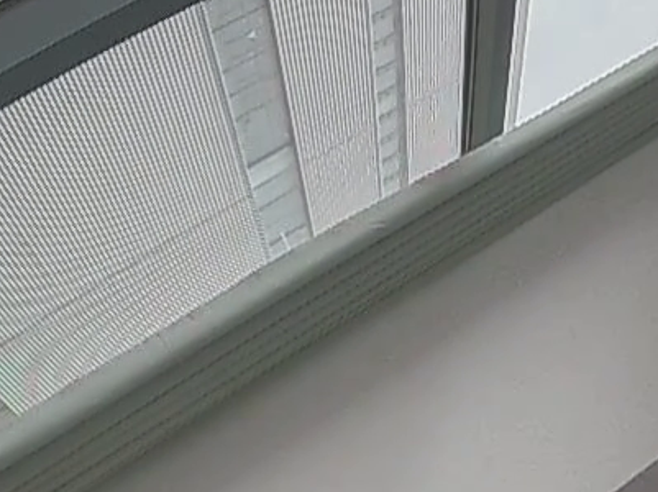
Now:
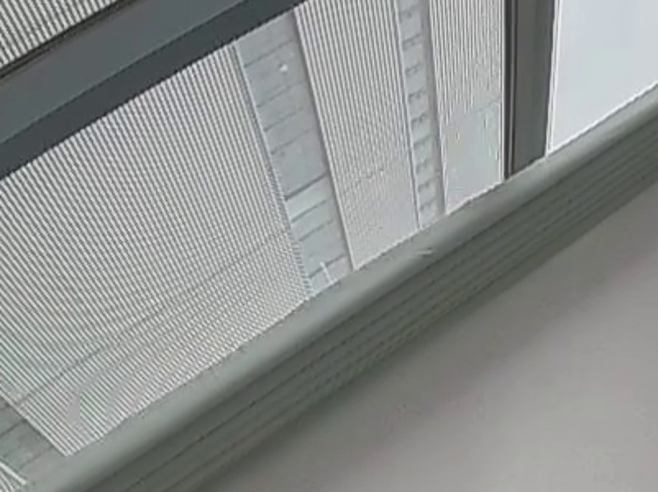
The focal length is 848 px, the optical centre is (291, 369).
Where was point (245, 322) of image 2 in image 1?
[195, 288]
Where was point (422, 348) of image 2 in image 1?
[372, 320]
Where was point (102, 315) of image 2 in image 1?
[51, 277]
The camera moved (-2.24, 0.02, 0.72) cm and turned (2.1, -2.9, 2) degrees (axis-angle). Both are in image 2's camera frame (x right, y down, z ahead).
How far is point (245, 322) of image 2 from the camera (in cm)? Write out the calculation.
Match in image 1: (195, 288)
Lens distortion: small
Corrected for the turn = (195, 288) rotated by (-2.1, 2.9, -2) degrees = (236, 322)
Disparity in x = 236 - 245 = -9 px, too small to triangulate
Depth ~ 205.5 cm
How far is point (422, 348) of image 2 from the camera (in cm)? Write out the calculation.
Match in image 1: (372, 320)
Lens distortion: small
Corrected for the turn = (372, 320) rotated by (-2.1, 2.9, -2) degrees = (414, 347)
Disparity in x = 414 - 422 = -8 px, too small to triangulate
Depth ~ 232.4 cm
